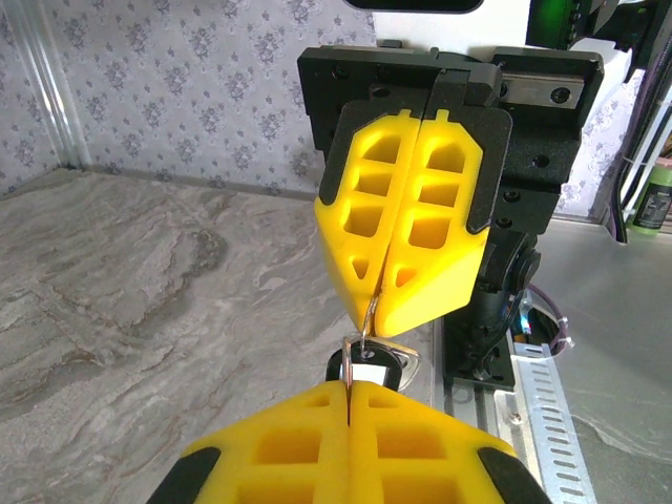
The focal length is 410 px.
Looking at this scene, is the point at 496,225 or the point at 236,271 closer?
the point at 496,225

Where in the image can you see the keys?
(370, 370)

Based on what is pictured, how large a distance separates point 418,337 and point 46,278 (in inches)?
18.16

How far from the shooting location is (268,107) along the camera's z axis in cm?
72.4

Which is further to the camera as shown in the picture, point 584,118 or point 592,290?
point 592,290

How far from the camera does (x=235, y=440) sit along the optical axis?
0.067 meters

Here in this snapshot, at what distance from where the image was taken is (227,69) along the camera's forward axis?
0.701 metres

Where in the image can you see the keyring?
(370, 318)

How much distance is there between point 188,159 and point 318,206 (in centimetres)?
76.7

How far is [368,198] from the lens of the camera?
0.395ft

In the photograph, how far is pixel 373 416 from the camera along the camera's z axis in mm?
73

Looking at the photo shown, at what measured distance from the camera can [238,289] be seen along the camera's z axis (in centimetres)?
51.3

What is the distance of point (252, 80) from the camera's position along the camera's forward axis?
2.308 feet

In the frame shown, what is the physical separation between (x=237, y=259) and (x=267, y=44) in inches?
14.34

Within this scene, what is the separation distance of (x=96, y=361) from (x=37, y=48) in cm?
63.0

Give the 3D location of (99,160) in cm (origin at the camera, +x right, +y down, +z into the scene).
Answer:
(-50.3, -19.2, 84.9)

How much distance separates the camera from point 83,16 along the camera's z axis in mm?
694

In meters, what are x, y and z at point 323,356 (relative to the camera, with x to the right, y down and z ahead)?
(-0.018, 0.109, 0.432)

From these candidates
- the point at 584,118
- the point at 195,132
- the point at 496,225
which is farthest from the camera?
the point at 195,132
